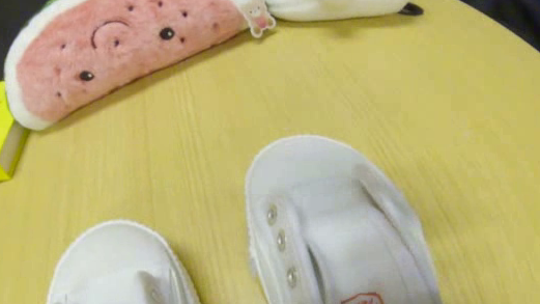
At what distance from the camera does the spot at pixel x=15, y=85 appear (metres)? roughly 0.28 metres
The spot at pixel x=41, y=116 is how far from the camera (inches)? roughly 12 inches
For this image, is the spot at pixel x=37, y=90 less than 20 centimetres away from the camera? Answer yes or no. no
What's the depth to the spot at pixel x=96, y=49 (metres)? roughly 0.28 metres
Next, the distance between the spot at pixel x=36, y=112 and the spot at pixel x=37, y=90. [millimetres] roughly 34 millimetres
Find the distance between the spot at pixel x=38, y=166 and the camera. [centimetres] roughly 31 centimetres
